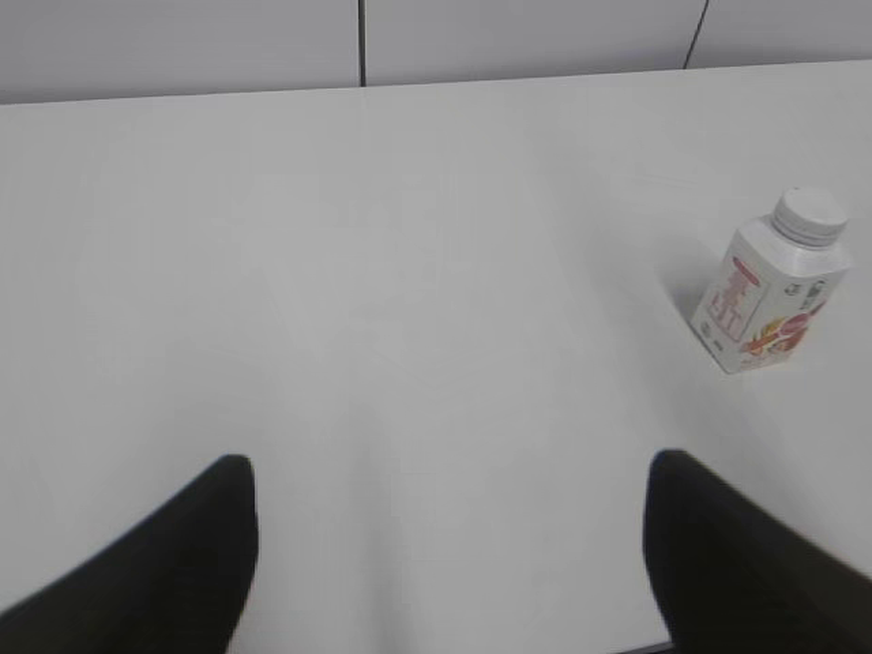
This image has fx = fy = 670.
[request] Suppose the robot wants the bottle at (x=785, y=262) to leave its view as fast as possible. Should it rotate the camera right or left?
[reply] Left
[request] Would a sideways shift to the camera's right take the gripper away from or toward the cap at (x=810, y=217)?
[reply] Toward
